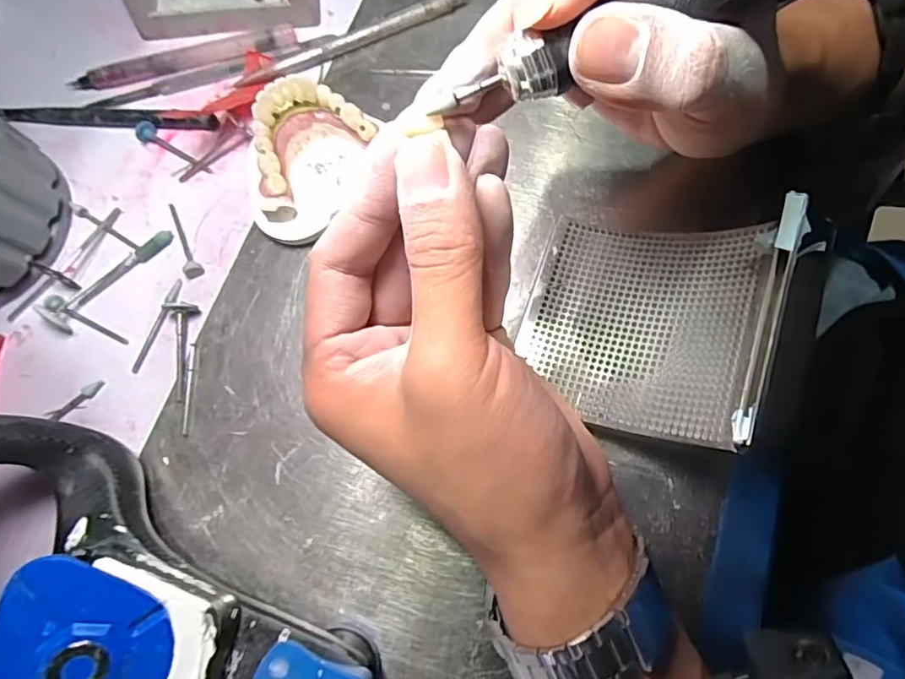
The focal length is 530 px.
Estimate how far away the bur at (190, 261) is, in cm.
27.2
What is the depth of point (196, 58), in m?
0.290
